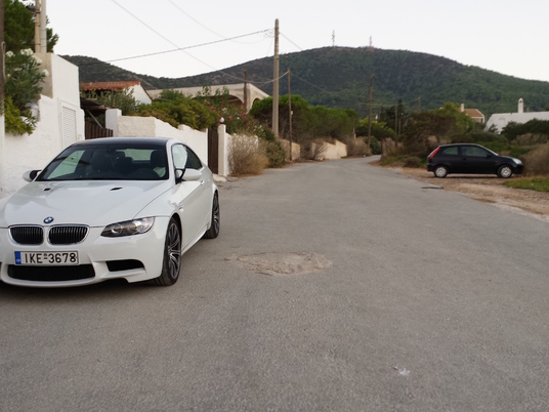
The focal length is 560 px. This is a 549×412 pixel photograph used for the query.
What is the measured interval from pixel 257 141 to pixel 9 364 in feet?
83.2

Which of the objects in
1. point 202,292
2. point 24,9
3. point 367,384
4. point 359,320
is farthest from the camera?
point 24,9

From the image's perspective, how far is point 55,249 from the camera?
4894 mm

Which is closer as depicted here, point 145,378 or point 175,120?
point 145,378

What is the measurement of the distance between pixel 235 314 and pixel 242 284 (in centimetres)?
102

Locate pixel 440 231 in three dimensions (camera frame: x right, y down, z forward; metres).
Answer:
(2.75, 0.42, 9.36)

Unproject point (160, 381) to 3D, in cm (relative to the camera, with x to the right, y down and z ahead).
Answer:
(-69, 106, 335)

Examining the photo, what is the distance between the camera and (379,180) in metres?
22.6

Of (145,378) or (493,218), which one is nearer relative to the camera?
(145,378)

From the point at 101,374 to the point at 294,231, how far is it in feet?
19.0

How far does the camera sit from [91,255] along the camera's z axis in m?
4.90

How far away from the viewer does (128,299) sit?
16.9 feet

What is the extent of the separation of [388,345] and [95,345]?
2.09 meters

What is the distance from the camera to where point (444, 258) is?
23.3ft

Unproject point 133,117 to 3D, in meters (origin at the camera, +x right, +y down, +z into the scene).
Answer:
(-4.18, -2.63, 16.50)

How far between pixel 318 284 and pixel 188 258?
1.99 metres

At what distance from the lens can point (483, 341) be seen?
4.14 m

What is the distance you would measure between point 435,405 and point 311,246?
4653 millimetres

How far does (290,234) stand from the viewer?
8737 millimetres

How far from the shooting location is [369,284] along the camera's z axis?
18.8 feet

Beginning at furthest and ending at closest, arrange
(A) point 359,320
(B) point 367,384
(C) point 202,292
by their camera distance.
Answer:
(C) point 202,292, (A) point 359,320, (B) point 367,384

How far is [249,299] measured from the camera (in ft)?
16.9

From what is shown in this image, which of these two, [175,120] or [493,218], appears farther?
[175,120]
